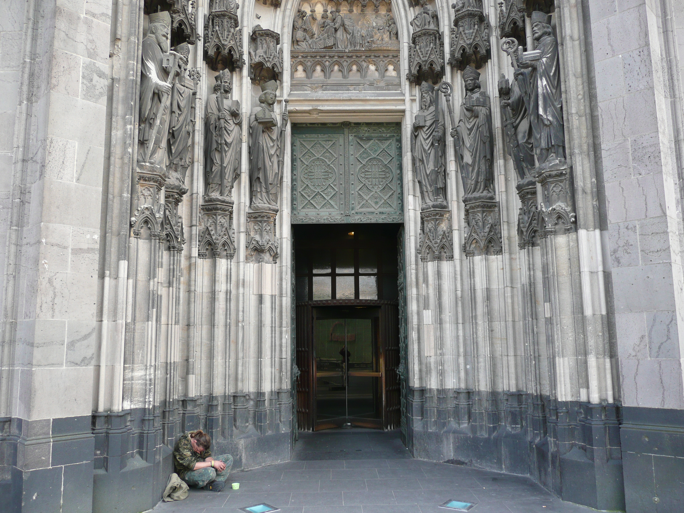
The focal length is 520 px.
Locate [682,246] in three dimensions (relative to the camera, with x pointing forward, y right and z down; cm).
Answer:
(609, 402, -12)

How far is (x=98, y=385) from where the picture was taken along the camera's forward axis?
5.99 meters

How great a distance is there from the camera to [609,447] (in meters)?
6.14

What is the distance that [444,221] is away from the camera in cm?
920

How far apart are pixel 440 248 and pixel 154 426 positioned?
5.35 m

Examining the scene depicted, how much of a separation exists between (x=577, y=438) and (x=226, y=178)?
21.1 ft

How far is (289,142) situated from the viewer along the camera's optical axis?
32.6 ft

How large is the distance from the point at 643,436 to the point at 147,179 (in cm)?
666

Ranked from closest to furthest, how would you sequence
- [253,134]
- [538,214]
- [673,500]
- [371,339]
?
[673,500] < [538,214] < [253,134] < [371,339]

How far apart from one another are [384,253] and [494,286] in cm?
406

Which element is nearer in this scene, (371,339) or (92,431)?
(92,431)

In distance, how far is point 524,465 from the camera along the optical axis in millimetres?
7832

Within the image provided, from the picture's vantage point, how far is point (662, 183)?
19.6 feet

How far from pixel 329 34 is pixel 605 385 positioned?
26.0ft

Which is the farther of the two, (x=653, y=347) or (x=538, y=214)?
(x=538, y=214)

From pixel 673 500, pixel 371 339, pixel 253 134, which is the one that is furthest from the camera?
pixel 371 339

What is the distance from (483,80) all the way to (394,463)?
6.83m

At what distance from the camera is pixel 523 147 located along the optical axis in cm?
768

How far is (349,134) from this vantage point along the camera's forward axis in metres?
10.2

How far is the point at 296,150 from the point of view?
10.2m

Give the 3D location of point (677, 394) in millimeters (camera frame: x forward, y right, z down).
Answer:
(5652, 3666, 1508)

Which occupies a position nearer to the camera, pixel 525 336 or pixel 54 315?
pixel 54 315

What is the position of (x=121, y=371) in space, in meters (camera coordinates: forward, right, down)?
(6.12, -2.60, 1.37)
